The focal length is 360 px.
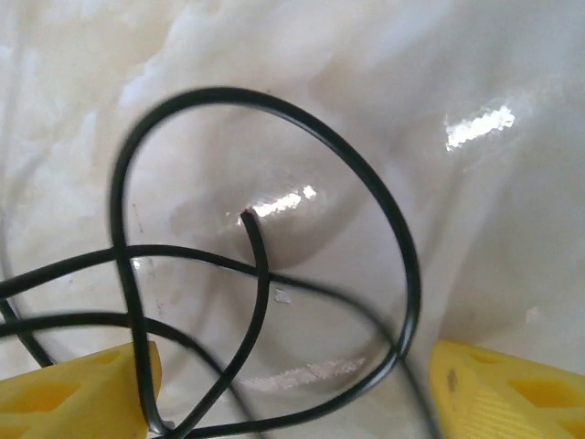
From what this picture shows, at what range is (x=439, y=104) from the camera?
0.08 metres

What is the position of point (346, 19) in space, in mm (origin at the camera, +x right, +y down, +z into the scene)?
(13, -48, 84)

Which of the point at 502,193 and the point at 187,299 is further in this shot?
the point at 187,299

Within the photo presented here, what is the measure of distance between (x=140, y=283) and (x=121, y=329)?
0.02m

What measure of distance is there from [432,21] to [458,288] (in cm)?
6.4

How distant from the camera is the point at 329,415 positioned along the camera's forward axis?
10.7 centimetres

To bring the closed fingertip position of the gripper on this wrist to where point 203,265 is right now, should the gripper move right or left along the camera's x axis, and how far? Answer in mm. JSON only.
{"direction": "left", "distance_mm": 27}

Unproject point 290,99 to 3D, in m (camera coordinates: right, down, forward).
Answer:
(-0.001, -0.031, 0.090)

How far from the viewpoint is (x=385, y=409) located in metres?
0.10

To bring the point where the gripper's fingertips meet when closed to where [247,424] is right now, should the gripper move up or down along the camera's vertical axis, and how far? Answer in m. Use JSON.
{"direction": "down", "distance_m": 0.028}

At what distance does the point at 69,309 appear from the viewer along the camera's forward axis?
121mm

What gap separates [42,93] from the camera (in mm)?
106

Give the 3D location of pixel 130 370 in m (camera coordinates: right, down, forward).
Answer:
(-0.036, 0.032, 0.078)

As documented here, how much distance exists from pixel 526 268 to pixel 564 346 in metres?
0.02

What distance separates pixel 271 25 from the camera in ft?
0.29

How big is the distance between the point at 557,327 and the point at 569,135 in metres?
0.05

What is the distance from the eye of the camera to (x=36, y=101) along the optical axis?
10.7 cm

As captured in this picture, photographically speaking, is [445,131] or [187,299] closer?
[445,131]

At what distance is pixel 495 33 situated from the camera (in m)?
0.08

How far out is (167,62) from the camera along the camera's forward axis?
0.313ft

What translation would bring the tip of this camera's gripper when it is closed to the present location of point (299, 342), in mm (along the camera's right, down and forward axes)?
(1, -1, 11)

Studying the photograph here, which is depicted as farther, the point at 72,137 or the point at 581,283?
the point at 72,137

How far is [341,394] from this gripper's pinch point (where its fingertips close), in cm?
2.2

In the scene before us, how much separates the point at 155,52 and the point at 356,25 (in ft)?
0.17

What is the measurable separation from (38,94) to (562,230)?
0.15m
